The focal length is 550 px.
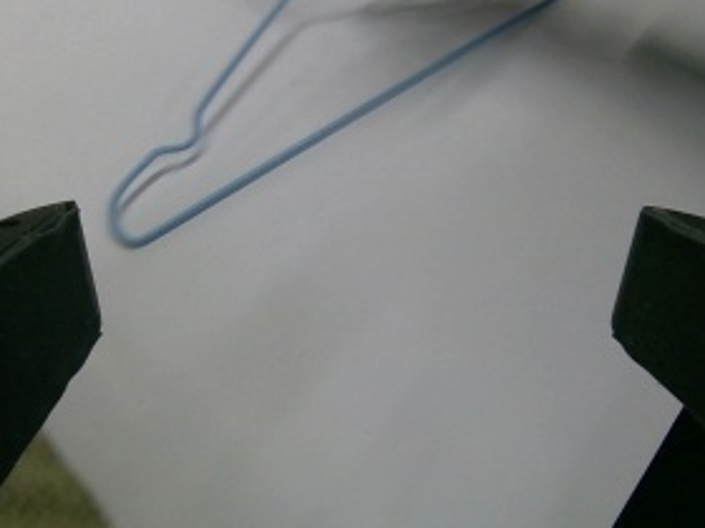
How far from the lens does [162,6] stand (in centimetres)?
38.3

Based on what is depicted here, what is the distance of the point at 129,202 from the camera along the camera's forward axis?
0.29 meters

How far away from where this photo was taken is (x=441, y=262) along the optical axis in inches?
11.47

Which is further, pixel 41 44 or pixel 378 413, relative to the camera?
pixel 41 44

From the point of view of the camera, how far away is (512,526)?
22.3cm

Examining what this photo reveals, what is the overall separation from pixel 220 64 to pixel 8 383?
32.9 cm

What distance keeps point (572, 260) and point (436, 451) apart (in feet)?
0.44

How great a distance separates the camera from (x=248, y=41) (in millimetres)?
372

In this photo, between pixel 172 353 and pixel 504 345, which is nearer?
pixel 172 353

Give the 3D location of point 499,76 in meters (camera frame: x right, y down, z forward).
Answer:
(0.101, -0.129, 0.383)

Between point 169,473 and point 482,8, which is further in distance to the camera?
point 482,8

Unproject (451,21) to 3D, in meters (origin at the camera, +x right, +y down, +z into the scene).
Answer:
(0.073, -0.181, 0.413)

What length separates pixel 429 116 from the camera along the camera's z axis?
35.2cm

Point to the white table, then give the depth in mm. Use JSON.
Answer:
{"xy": [396, 353], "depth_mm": 259}

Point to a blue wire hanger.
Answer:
[295, 139]

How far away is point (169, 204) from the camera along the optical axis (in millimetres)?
289

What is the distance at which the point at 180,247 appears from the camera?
275mm

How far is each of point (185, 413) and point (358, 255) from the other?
11.7cm

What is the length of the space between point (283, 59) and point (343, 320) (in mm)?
198
